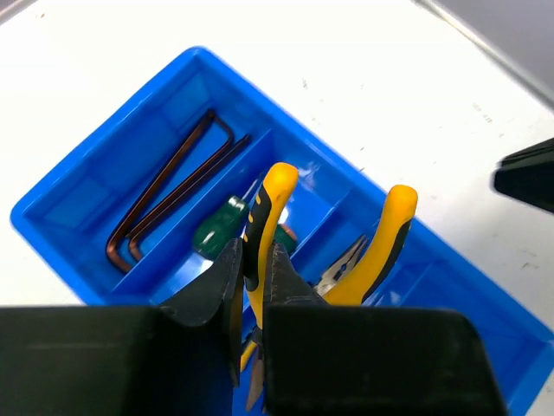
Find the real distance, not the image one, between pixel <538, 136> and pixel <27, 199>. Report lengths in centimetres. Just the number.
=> 46.5
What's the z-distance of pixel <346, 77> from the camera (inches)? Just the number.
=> 14.1
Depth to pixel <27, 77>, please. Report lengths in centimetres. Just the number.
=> 36.5
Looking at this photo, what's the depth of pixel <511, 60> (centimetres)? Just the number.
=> 37.9
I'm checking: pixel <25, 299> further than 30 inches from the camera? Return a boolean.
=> false
